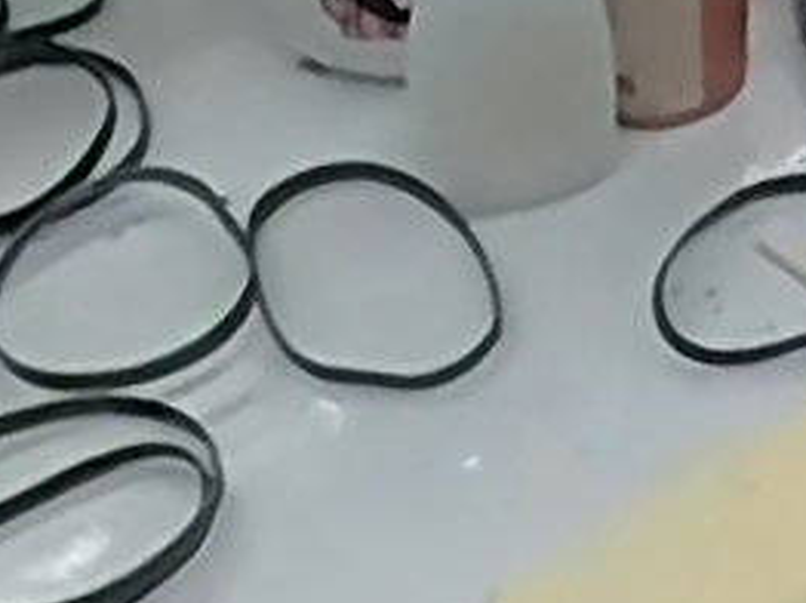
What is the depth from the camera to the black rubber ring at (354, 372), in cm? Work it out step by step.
Edges: (251, 277), (498, 277)
Physical size across the view ≈ 5.2 cm
Size in pixels = 498 - 251 = 247 px
Focal length ≈ 1930 px
Depth = focal length * physical size / size in pixels = 1930 * 5.2 / 247 = 40.6 cm
